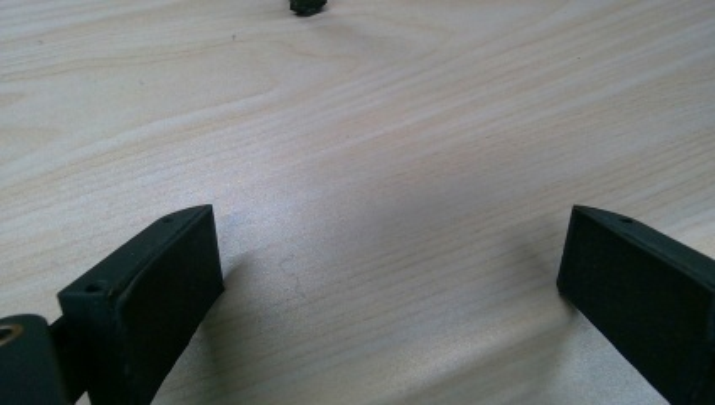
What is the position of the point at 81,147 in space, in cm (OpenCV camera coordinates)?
(-8.2, -1.6, 10.7)

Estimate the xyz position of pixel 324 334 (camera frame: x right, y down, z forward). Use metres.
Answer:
(-0.008, 0.030, 0.083)

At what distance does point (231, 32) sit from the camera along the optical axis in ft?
0.431

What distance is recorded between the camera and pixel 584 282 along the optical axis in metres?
0.077

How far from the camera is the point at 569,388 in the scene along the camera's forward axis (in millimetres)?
79

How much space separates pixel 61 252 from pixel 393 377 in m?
0.088

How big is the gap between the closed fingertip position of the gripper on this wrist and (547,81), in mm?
72

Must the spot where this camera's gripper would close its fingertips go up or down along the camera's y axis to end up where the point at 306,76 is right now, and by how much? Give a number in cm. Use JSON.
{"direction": "up", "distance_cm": 4.9}

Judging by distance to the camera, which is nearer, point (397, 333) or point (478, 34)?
point (397, 333)

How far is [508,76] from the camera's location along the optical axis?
122mm

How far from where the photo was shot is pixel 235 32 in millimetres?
131

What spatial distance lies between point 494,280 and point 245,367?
0.062 meters

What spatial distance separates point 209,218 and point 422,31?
3.99 inches

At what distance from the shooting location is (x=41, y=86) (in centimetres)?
11.9

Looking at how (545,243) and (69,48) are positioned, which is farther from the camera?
(69,48)

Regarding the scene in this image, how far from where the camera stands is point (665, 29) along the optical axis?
0.134 metres

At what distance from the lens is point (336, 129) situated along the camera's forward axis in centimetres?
11.1

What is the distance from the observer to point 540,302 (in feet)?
0.286

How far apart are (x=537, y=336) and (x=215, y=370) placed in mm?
73

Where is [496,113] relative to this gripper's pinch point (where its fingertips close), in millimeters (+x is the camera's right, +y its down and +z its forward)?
(34, -35, 1)

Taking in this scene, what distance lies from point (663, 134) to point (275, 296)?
0.124m

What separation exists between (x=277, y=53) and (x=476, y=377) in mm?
115

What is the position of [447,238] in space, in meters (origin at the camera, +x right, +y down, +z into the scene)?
(0.023, 0.009, 0.095)

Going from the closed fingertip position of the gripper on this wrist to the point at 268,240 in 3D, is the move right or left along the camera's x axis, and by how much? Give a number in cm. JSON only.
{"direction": "left", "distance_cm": 3.2}

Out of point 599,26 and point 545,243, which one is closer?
point 545,243
